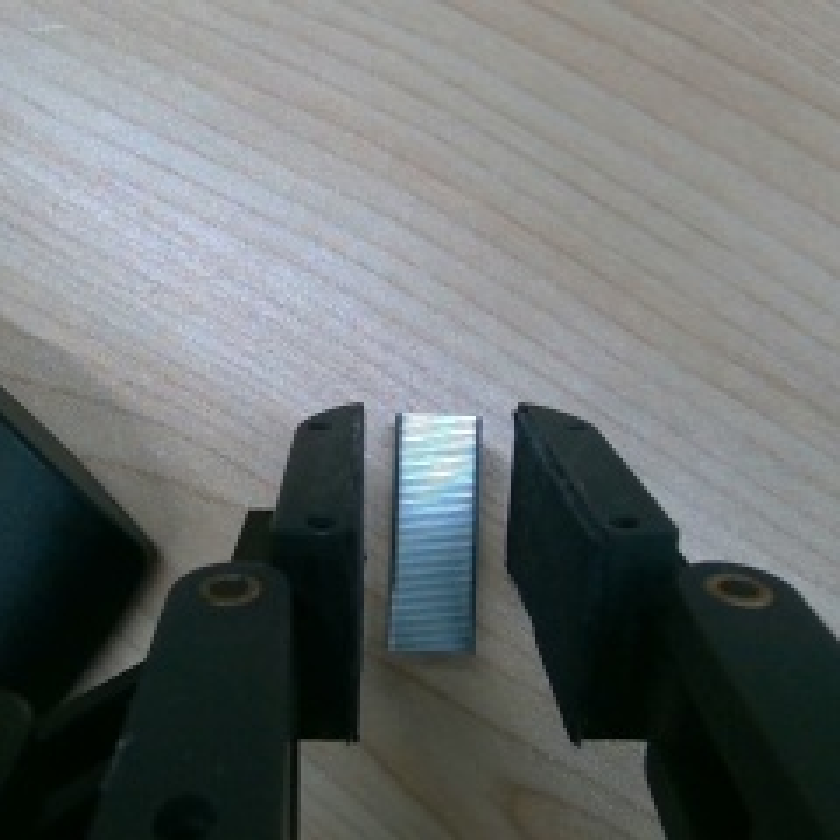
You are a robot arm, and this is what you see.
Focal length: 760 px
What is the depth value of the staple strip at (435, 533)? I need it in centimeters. 11.2 centimeters
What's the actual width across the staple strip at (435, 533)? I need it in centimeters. 1.2 centimeters
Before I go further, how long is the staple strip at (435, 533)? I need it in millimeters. 35 millimeters
